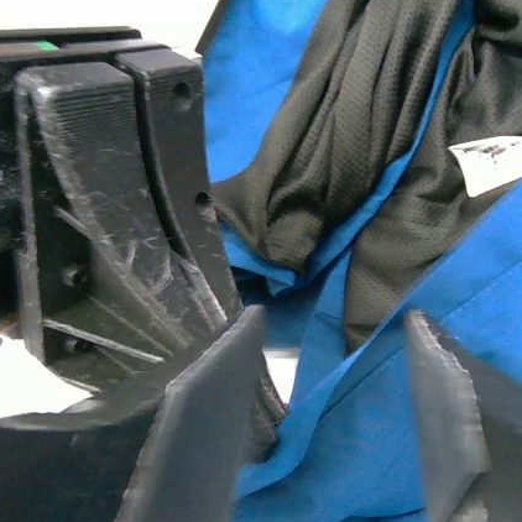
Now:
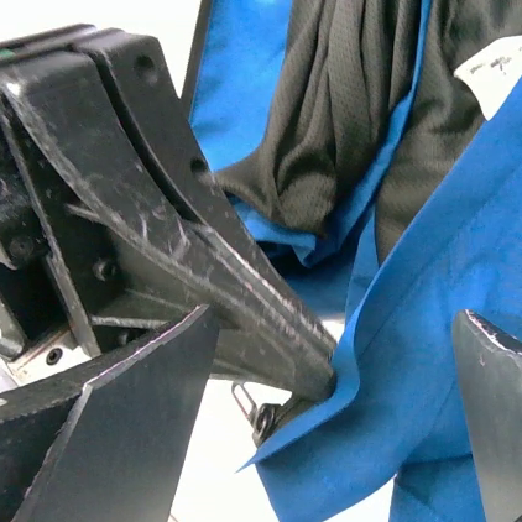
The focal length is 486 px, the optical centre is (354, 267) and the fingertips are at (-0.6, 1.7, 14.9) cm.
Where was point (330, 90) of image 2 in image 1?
[334, 134]
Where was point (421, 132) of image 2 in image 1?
[410, 195]
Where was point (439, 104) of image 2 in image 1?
[432, 173]
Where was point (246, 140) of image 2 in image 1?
[233, 158]
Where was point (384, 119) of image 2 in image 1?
[379, 171]
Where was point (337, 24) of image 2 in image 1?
[352, 72]
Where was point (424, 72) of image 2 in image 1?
[425, 139]
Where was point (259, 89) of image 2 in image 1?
[255, 110]
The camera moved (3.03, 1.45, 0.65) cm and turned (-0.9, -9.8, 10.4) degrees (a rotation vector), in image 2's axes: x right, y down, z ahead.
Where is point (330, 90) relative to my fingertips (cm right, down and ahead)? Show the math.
Same point in image 1: (334, 134)
Lens distortion: small
With the camera's turn undone = (334, 134) rotated by (0.9, 9.8, -10.4) degrees = (392, 124)
Parallax in x = 392 − 330 = 62 px
Pixels from centre = 392 − 354 = 38 px
Depth = (focal length × move right − pixels from centre × move ahead) ÷ parallax = (486 × 3.03 − 38 × 0.65) ÷ 62 = (1472.58 − 24.7) ÷ 62 = 1447.88 ÷ 62 = 23.4 cm
Right of the camera = (x − centre x) × depth ÷ focal length = (330 − 354) × 23.4 ÷ 486 = -1.2 cm
Down from the camera = (y − centre y) × depth ÷ focal length = (90 − 267) × 23.4 ÷ 486 = -8.5 cm
From the fingertips = (right, down, depth) − fingertips = (-1.2, -8.5, 23.4) − (-0.6, 1.7, 14.9) = (-0.6, -10.2, 8.5) cm
If I closed now, would that point be between the fingertips? no
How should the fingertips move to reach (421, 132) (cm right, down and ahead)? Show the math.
Same point in image 1: (410, 195)
Lens distortion: small
With the camera's turn undone = (410, 195) rotated by (0.9, 9.8, -10.4) degrees = (481, 168)
Parallax in x = 481 − 421 = 60 px
Pixels from centre = 481 − 354 = 127 px
Depth = (focal length × move right − pixels from centre × move ahead) ÷ parallax = (486 × 3.03 − 127 × 0.65) ÷ 60 = (1472.58 − 82.55) ÷ 60 = 1390.03 ÷ 60 = 23.2 cm
Right of the camera = (x − centre x) × depth ÷ focal length = (421 − 354) × 23.2 ÷ 486 = 3.2 cm
Down from the camera = (y − centre y) × depth ÷ focal length = (132 − 267) × 23.2 ÷ 486 = -6.4 cm
From the fingertips = (right, down, depth) − fingertips = (3.2, -6.4, 23.2) − (-0.6, 1.7, 14.9) = (3.8, -8.1, 8.3) cm
If I closed now, would that point be between the fingertips? no
